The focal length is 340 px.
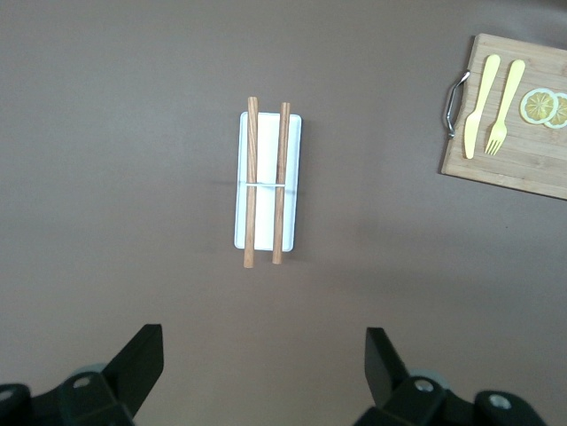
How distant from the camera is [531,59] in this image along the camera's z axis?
57.8 centimetres

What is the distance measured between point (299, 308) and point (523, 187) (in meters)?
0.45

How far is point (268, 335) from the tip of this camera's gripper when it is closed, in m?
0.51

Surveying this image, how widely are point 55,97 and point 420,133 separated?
0.64 m

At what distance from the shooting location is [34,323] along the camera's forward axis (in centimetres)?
64.4

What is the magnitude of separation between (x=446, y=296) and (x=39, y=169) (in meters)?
0.78

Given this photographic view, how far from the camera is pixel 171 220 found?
2.039 ft

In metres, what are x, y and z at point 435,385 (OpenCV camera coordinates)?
(0.046, 0.052, 0.105)

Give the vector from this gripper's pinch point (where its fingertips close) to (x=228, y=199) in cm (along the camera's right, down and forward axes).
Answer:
(-9.4, -9.4, 45.2)

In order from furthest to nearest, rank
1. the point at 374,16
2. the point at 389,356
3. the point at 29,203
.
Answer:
the point at 29,203 → the point at 374,16 → the point at 389,356

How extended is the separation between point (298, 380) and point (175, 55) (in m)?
0.63

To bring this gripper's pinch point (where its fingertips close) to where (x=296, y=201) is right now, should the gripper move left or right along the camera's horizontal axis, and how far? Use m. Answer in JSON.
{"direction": "right", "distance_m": 0.028}

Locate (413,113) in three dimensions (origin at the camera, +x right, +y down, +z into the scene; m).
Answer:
(0.222, -0.181, 0.598)

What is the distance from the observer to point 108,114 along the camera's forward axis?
600mm

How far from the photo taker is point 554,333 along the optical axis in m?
0.64

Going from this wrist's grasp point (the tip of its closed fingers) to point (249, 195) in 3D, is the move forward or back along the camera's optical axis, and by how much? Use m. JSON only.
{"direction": "forward", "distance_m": 0.320}

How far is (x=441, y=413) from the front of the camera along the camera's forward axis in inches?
3.79

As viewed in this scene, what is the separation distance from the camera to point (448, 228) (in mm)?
622

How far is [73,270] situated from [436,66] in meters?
0.75

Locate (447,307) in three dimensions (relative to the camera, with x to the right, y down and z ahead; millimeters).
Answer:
(302, 169, 639)

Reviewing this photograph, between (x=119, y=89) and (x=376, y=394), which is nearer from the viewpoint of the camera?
(x=376, y=394)

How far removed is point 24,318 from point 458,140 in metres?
0.86

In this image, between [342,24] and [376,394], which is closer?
[376,394]

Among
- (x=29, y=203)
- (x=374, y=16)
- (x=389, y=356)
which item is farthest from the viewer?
(x=29, y=203)

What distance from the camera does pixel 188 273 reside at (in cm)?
63.3

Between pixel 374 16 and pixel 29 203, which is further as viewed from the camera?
pixel 29 203

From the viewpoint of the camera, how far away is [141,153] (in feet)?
1.99
